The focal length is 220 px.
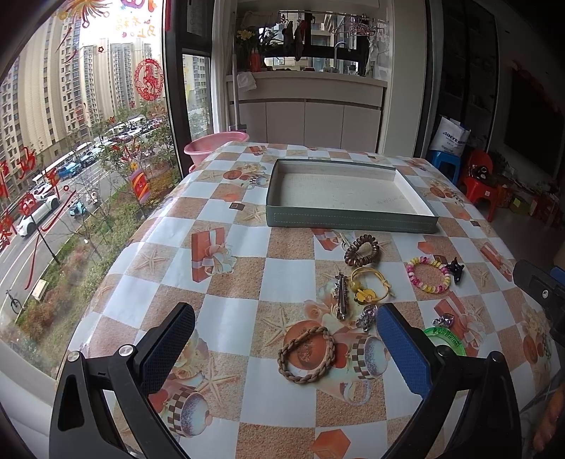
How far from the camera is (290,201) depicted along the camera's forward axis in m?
0.385

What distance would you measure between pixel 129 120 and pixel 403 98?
1.653 metres

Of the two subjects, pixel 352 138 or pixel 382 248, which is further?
pixel 352 138

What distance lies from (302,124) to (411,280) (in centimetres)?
153.4

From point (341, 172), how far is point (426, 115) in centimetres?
135.1

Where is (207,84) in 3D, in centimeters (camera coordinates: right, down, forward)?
(-59.9, -121.9, 129.2)

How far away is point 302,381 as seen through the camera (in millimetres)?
163

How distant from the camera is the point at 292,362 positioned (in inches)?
7.06

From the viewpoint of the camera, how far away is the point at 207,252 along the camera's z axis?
284 millimetres

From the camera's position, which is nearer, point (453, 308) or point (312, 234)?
point (453, 308)

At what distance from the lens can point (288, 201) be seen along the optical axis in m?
0.387

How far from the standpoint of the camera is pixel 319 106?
1.349m

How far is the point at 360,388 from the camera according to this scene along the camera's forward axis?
15.6 centimetres

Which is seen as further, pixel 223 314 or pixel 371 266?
pixel 371 266

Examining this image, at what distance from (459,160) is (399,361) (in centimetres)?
202.7

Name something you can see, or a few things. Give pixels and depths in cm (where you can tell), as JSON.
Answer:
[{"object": "braided tan rope bracelet", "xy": [306, 354]}, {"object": "desk", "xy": [233, 318], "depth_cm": 21.4}, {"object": "silver hair clip", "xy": [342, 297], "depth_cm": 22.6}, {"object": "brown spiral hair tie", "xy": [362, 251]}, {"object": "yellow cord bracelet", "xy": [367, 286]}]

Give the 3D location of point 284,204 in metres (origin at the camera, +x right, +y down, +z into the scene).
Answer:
(-0.001, -0.064, 0.376)

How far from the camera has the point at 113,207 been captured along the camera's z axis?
73.1 centimetres
